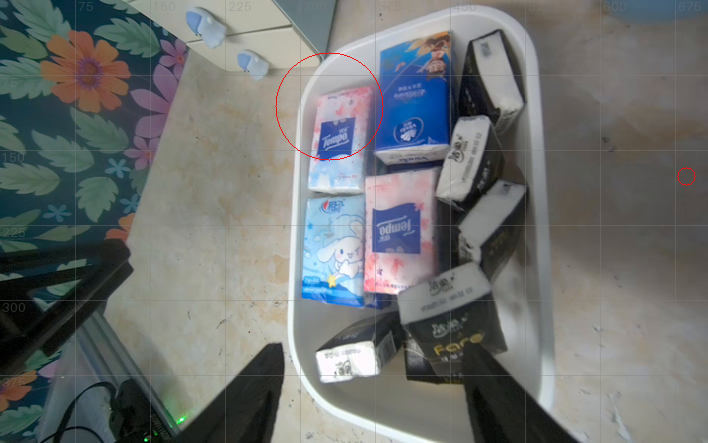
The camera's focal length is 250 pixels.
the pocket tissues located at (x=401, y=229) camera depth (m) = 0.154
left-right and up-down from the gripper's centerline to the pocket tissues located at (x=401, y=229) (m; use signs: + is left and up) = (-0.023, +0.013)
